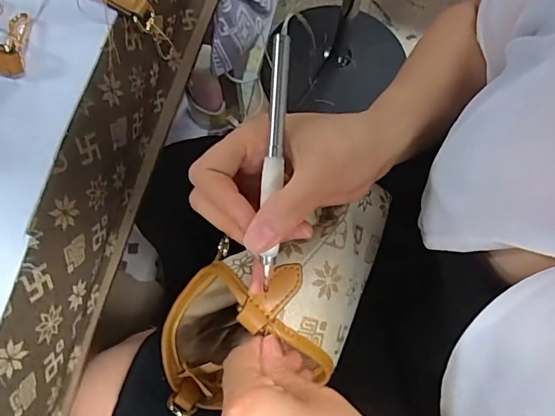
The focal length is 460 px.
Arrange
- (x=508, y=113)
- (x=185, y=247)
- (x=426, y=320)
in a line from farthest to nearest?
(x=185, y=247) → (x=426, y=320) → (x=508, y=113)

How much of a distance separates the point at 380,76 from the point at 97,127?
0.936m

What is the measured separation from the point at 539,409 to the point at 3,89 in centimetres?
35.7

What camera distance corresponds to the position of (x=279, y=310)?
268mm

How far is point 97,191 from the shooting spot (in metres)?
0.334

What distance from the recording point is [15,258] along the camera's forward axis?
10.97 inches

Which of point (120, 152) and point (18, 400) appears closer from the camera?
point (18, 400)

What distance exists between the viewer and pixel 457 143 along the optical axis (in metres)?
0.270

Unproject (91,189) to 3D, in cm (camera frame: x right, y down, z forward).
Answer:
(-13.2, -1.3, 32.6)

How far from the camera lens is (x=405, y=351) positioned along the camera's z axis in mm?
471

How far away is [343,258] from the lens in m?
0.291

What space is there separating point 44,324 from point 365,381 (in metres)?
0.303

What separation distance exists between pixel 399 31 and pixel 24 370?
45.20 inches

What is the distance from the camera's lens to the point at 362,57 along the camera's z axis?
1.087 metres

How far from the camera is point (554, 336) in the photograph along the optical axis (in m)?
0.186

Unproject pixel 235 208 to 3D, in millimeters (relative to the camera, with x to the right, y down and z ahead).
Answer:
(-22, 0, 242)

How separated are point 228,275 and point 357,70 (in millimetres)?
919

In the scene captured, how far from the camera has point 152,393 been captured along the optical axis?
367 millimetres

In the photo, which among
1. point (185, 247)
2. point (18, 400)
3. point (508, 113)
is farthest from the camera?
point (185, 247)

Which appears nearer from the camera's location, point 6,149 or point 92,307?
point 6,149

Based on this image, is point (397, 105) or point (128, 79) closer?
point (397, 105)

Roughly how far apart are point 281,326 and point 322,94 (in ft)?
2.915

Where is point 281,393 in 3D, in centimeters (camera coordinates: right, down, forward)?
(0.2, 8.1, 20.2)
